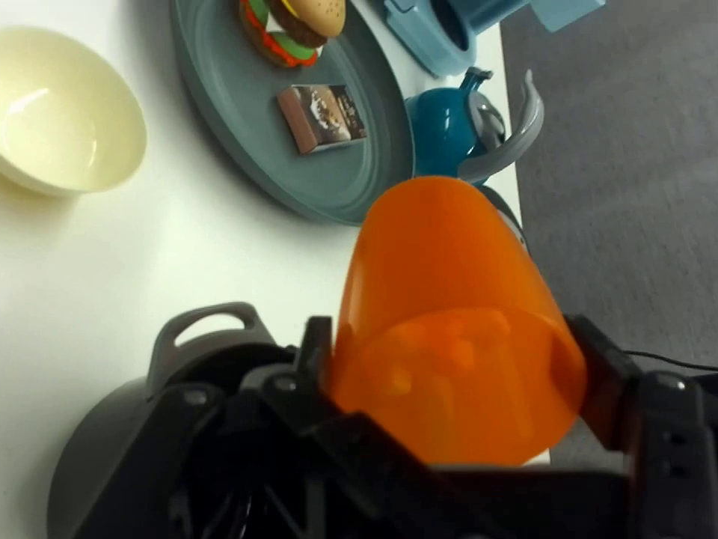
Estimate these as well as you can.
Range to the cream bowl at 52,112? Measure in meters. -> about 0.259 meters
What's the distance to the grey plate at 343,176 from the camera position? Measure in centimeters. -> about 44.6 centimeters
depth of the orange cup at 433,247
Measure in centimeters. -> about 16.1 centimeters
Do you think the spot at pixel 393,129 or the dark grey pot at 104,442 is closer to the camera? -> the dark grey pot at 104,442
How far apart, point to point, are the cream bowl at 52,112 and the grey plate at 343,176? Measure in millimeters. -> about 231 millimeters
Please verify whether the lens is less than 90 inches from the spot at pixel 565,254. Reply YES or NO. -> YES
